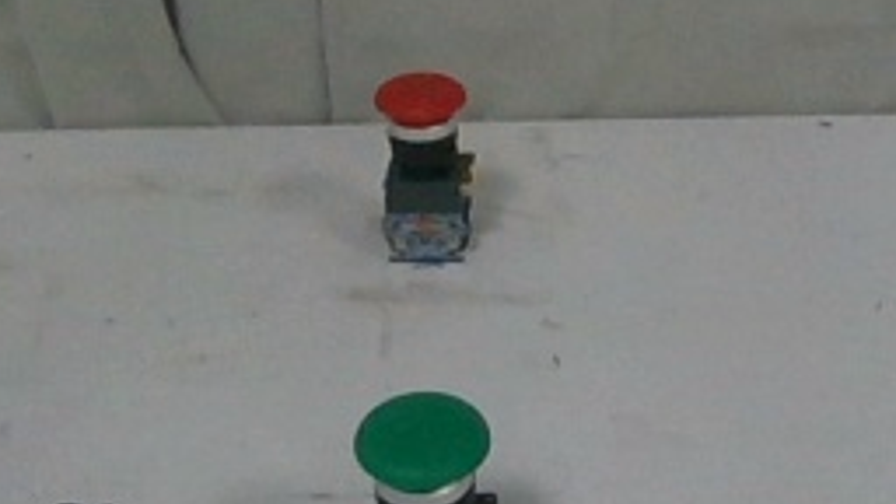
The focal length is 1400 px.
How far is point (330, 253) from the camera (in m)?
0.61
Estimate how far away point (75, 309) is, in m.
0.58
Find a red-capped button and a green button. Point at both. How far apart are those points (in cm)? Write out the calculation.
Red-capped button: pixel (421, 96), depth ≈ 57.9 cm
Green button: pixel (421, 442), depth ≈ 39.3 cm
Difference across the image ≈ 11.2 cm
Depth difference = 57.9 − 39.3 = 18.6 cm
Total distance = √(difference across the image² + depth difference²) = √(11.2² + 18.6²) = 21.7 cm
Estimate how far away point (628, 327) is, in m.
0.56
